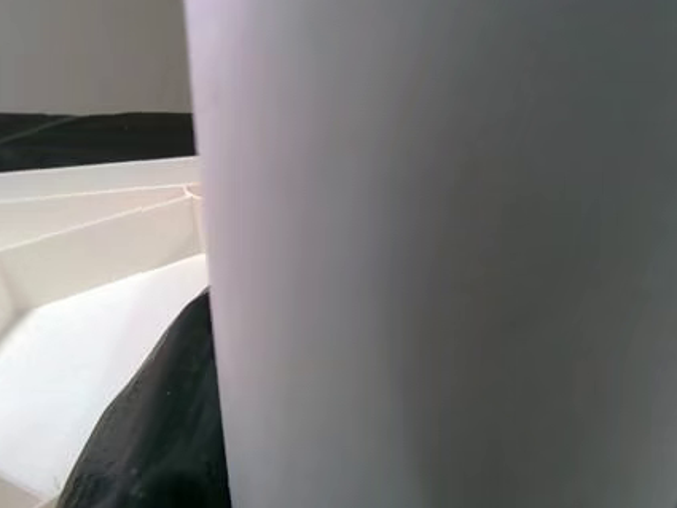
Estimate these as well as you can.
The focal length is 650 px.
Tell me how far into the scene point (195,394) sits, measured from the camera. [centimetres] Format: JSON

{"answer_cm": 6.3}

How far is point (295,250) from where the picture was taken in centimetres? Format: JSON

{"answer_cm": 5.2}

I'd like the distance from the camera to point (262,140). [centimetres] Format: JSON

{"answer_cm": 5.0}

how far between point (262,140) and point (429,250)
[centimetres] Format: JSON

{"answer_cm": 1.6}

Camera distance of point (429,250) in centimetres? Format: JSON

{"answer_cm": 4.9}

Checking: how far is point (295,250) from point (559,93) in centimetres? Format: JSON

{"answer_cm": 2.3}

